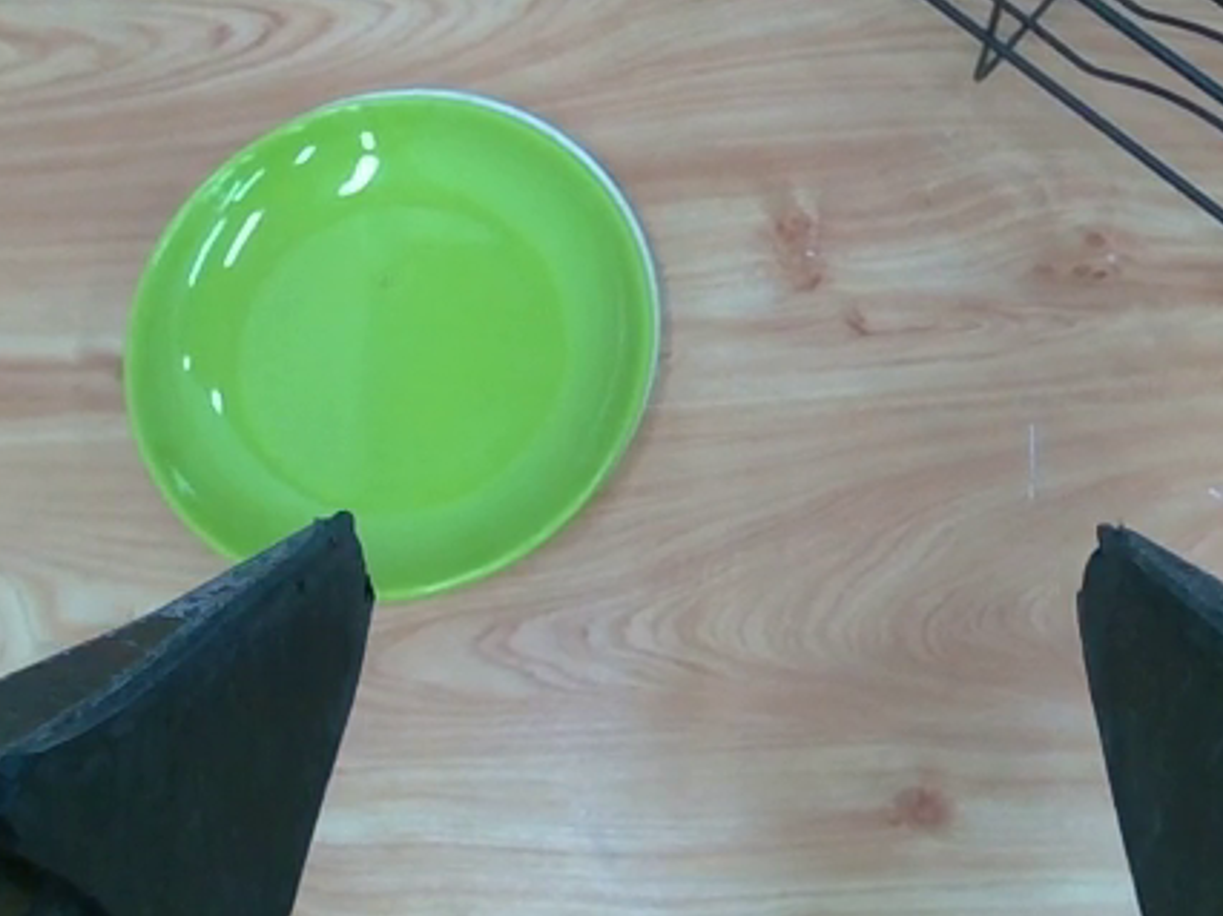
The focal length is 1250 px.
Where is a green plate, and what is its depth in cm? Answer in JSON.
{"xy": [391, 343], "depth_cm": 37.1}
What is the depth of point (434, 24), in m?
0.403
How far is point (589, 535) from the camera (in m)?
0.365
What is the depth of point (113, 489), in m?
0.372
